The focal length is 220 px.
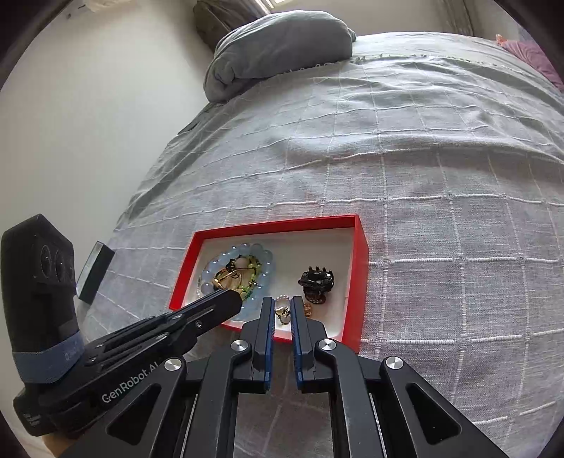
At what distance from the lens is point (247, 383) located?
6.5 cm

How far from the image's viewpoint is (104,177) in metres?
0.950

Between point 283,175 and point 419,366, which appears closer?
point 419,366

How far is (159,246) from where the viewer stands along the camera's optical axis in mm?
377

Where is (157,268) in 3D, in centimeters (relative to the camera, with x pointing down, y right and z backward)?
(3.7, -22.8, -34.5)

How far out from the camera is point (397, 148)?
217 millimetres

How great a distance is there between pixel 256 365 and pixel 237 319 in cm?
10.2

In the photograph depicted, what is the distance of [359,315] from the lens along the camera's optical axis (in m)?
0.147

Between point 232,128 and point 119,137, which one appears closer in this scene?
point 232,128

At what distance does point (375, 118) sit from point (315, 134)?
0.340 feet

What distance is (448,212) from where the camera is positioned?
0.543 ft

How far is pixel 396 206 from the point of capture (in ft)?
0.644

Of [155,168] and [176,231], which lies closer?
[176,231]

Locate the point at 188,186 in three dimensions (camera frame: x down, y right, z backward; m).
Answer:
(-0.136, -0.212, -0.439)

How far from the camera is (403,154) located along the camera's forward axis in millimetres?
213

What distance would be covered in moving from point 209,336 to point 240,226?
131mm

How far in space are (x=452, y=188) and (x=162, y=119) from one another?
68.53 inches
